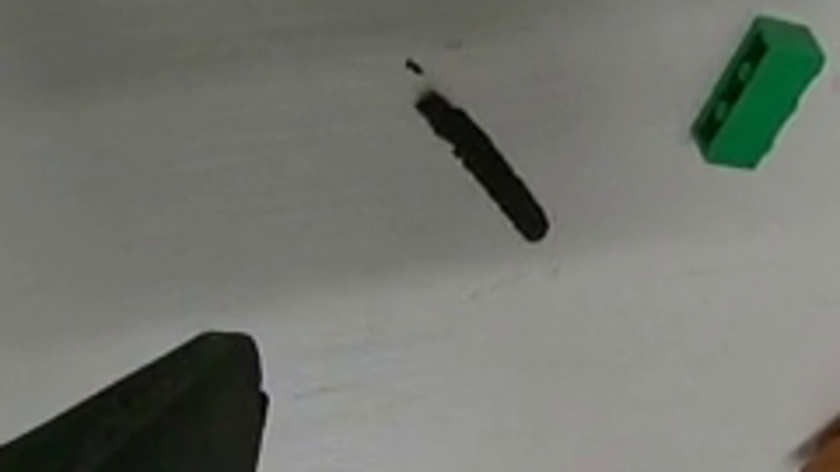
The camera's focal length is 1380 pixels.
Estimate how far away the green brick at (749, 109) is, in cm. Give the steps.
Physical size ≈ 2.6 cm
Opposite edges: (716, 167), (799, 25)
Size in the image = √((799 - 716)² + (167 - 25)²) = 164 px
Depth = focal length × physical size / size in the image = 1380 × 2.6 / 164 = 21.9 cm
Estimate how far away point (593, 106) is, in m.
0.214
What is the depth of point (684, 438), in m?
0.285
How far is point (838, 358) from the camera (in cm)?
27.9
